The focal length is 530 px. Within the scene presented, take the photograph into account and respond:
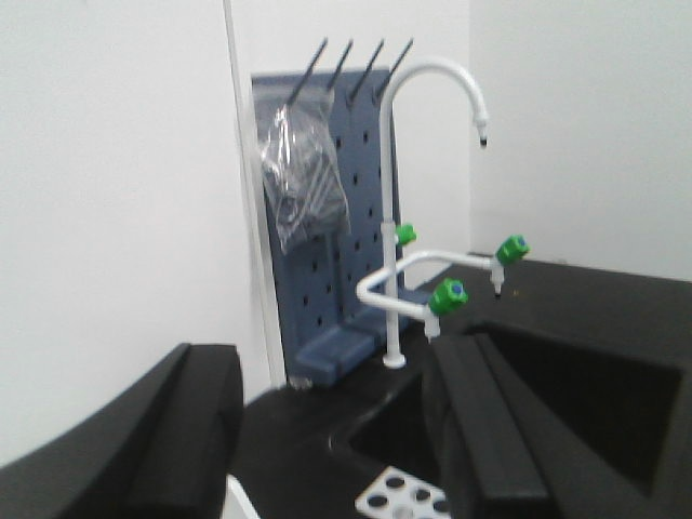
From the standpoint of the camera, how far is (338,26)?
40.44 inches

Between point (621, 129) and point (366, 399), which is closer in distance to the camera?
point (366, 399)

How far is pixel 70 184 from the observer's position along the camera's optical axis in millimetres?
665

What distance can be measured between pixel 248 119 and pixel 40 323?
42.6 centimetres

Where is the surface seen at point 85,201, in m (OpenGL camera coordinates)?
(-0.328, 0.048, -0.682)

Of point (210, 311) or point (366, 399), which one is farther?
point (366, 399)

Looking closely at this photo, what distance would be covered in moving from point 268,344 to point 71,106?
1.693 ft

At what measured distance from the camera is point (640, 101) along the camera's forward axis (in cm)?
125.6

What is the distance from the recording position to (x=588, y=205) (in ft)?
4.593

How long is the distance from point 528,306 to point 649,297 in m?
0.281

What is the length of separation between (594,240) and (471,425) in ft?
4.853

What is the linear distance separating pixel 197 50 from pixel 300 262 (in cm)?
39.9

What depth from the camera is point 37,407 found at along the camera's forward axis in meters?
0.662

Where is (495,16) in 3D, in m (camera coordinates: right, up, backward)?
(0.401, 0.582, -1.400)

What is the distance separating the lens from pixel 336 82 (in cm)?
100.3

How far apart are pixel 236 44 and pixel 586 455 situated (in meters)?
0.848

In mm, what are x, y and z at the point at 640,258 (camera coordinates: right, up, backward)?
(756, -50, -1364)

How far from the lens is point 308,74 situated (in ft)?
3.014

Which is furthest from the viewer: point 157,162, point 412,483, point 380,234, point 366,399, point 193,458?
point 380,234

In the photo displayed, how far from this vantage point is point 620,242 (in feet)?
4.535

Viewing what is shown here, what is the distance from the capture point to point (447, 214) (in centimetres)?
149.6

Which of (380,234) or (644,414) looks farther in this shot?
(380,234)

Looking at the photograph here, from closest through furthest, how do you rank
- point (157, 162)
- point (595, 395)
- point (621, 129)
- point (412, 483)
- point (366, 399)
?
point (412, 483), point (157, 162), point (366, 399), point (595, 395), point (621, 129)
